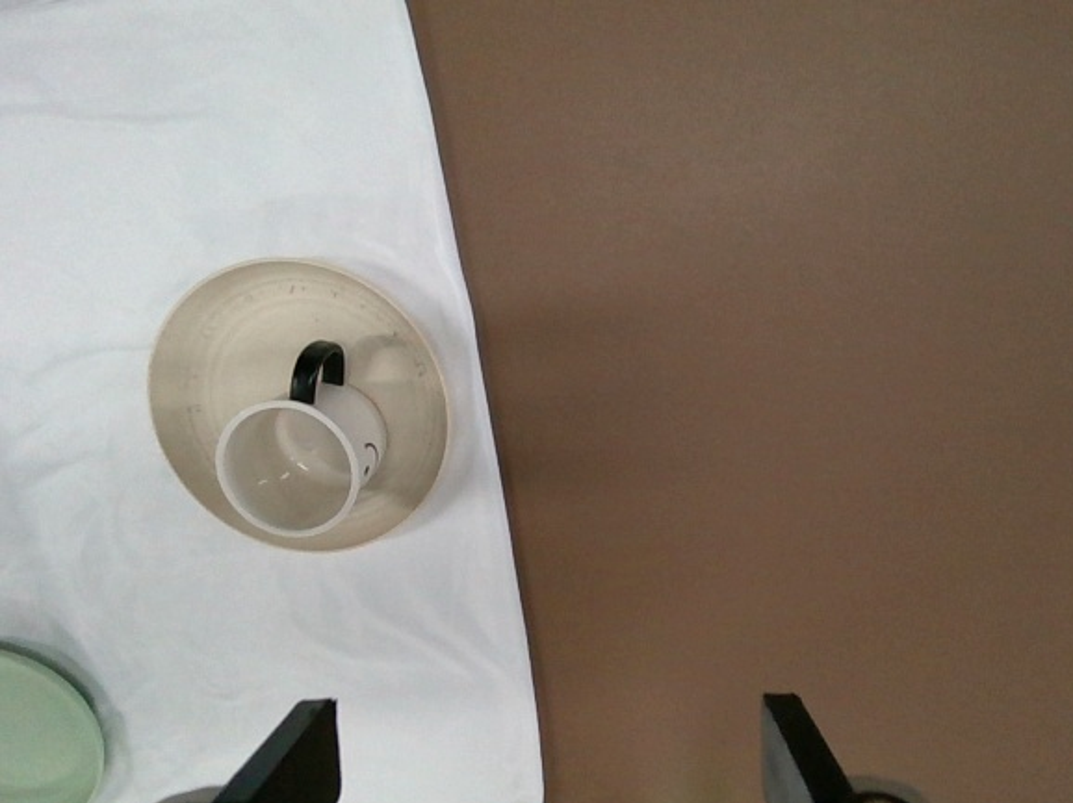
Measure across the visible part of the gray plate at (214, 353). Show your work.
Physical span: about 22.1 cm
Edge pixels: (151, 405), (446, 405)
Apparent span = 446 - 151 = 295 px
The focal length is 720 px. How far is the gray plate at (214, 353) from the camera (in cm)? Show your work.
Distance = focal length * physical span / apparent span = 720 * 22.1 / 295 = 53.9 cm
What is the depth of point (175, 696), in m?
0.636
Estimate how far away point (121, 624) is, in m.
0.616
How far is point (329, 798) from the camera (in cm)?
14.3
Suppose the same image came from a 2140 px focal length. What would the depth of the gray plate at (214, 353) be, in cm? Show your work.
Distance = focal length * physical span / apparent span = 2140 * 22.1 / 295 = 160.3 cm
